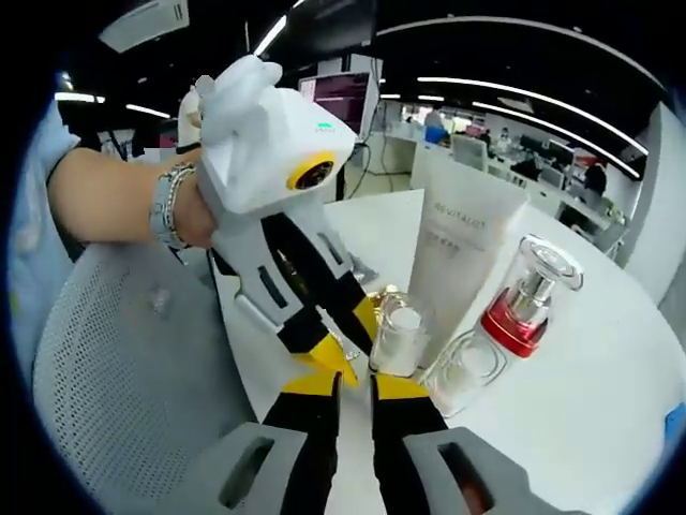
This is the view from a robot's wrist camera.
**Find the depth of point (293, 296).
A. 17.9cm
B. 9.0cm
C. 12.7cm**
C

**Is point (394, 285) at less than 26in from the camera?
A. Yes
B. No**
A

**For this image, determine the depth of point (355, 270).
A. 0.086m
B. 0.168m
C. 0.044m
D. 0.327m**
D

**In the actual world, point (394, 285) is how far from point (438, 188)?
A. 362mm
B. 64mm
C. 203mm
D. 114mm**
C

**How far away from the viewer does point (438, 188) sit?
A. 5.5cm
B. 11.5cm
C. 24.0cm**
B

